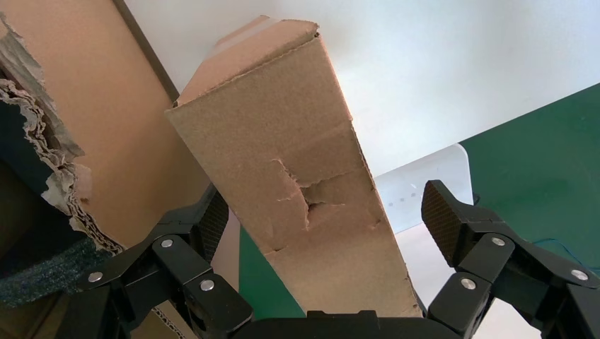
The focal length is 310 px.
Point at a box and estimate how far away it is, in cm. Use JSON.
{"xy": [259, 116], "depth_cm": 9.9}
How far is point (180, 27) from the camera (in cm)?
29.4
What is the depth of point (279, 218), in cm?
11.7
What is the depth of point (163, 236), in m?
0.11
